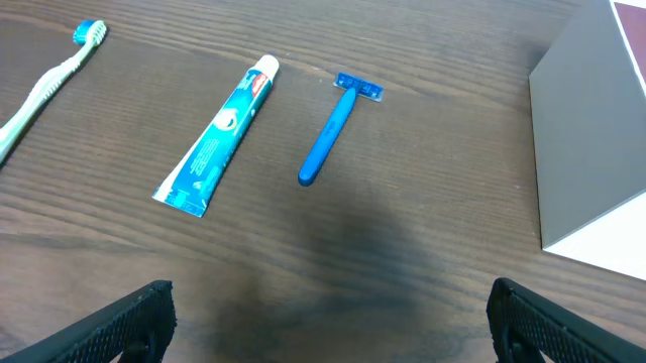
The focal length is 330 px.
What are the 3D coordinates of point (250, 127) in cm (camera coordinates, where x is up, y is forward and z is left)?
(4.2, 25.3, 5.7)

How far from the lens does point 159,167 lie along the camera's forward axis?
0.744ft

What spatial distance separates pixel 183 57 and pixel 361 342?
27.1 cm

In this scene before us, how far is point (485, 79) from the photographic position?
1.011 ft

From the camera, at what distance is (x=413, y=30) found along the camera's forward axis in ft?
1.12

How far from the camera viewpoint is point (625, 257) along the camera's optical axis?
0.625ft

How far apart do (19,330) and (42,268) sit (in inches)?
1.26

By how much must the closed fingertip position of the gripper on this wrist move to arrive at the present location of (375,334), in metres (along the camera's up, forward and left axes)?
(-0.051, 0.085, -0.029)

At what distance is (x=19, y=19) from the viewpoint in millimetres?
302

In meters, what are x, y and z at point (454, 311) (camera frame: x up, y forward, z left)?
(-0.076, 0.190, -0.076)

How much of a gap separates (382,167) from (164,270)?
0.16 meters

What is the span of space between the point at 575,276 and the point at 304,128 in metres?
0.21

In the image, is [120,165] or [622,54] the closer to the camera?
[622,54]

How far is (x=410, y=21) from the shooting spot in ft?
1.15

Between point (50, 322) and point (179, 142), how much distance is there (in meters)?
0.13

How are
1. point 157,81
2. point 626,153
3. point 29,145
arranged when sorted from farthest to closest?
point 157,81, point 29,145, point 626,153

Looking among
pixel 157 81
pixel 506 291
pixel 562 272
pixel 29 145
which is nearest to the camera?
pixel 506 291

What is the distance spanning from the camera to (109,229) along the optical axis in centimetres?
20.0

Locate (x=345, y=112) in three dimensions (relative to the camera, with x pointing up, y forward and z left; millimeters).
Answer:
(54, 254, -16)

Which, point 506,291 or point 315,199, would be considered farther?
point 315,199

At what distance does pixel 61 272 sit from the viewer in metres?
0.18

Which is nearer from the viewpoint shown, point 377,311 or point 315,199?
point 377,311

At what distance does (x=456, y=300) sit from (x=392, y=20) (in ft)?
0.95

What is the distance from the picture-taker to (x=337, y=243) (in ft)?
0.68

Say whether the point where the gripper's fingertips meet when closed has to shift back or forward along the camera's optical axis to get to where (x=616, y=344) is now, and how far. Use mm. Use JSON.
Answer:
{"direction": "back", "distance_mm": 35}

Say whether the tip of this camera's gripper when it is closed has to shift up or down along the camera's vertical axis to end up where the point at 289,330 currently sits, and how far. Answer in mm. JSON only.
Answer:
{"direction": "down", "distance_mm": 47}

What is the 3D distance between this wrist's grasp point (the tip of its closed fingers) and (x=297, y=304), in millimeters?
99
